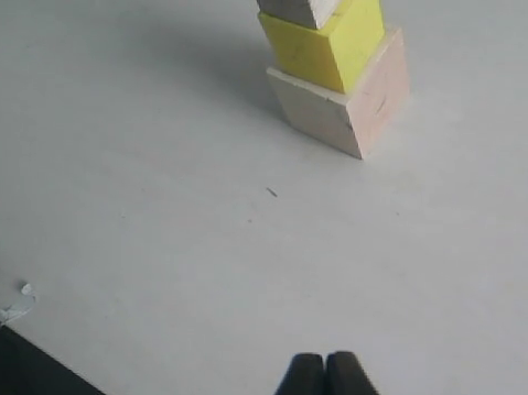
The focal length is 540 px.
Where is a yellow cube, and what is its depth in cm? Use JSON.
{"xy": [331, 55], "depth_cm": 37.0}
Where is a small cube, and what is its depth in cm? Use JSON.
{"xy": [349, 121], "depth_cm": 42.1}
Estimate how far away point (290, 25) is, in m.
0.365
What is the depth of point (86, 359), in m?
0.466
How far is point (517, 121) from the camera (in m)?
0.451
